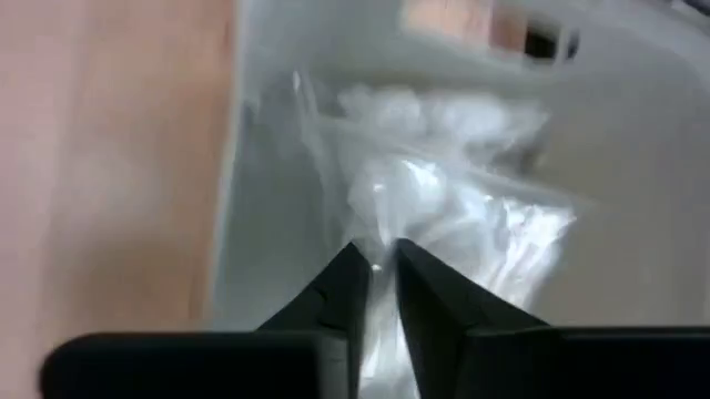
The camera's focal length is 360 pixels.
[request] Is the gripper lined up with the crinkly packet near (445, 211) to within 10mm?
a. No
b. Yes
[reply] a
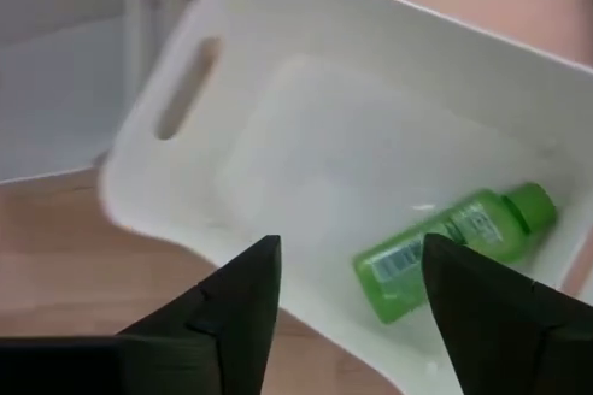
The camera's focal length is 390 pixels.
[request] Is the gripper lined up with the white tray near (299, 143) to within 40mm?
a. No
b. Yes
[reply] b
